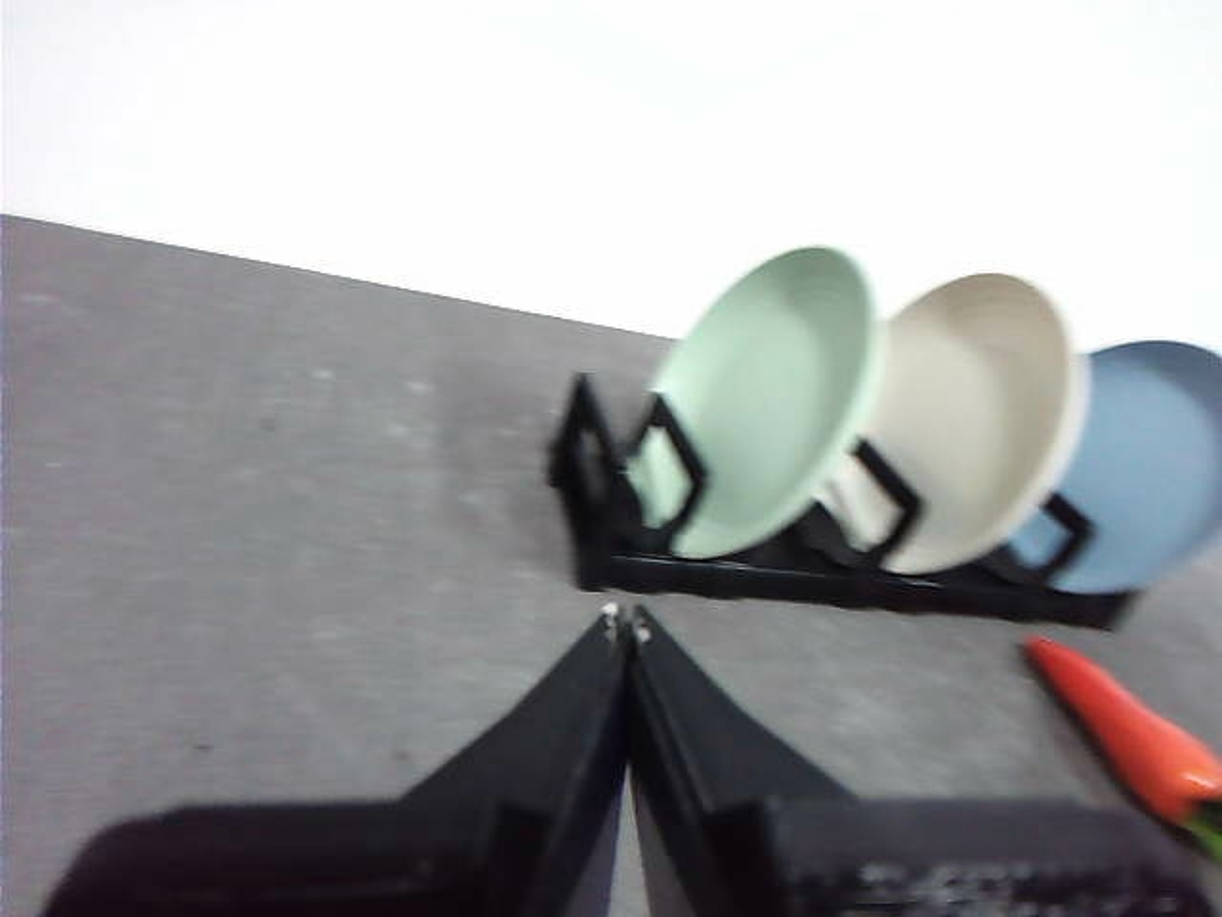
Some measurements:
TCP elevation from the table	203 millimeters.
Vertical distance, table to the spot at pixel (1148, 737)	29 millimeters.
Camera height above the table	287 millimeters.
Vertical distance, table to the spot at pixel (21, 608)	0 millimeters.
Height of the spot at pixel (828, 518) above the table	22 millimeters.
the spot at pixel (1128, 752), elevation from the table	18 millimeters.
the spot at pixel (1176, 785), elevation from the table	26 millimeters.
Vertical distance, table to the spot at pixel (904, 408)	97 millimeters.
